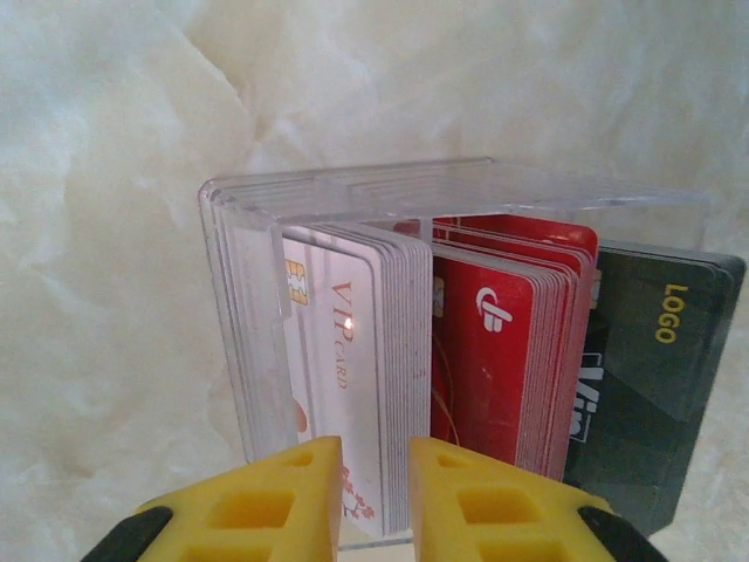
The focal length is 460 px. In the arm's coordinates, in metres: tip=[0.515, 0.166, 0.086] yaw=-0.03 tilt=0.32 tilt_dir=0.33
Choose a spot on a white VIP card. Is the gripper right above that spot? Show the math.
White VIP card: pixel (334, 356)
Where the gripper would land: (348, 396)
Gap right in the picture ~ -0.002 m
Gap up in the picture ~ 0.009 m
Picture right, in the arm's axes = (cos(yaw), sin(yaw)) = (cos(-0.03), sin(-0.03)) = (1.000, -0.030)
Picture up, in the arm's axes = (-sin(yaw), cos(yaw)) = (0.030, 1.000)
Move = gap right * picture right + gap up * picture up = -0.002 * (1.000, -0.030) + 0.009 * (0.030, 1.000) = (-0.002, 0.009) m
Goal = tip + move = (0.515, 0.166) + (-0.002, 0.009) = (0.513, 0.175) m
Distance to move = sqrt((-0.002)**2 + 0.009**2) = 0.009 m
Lined up (within 0.02 m)? 0.009 < 0.02, so yes
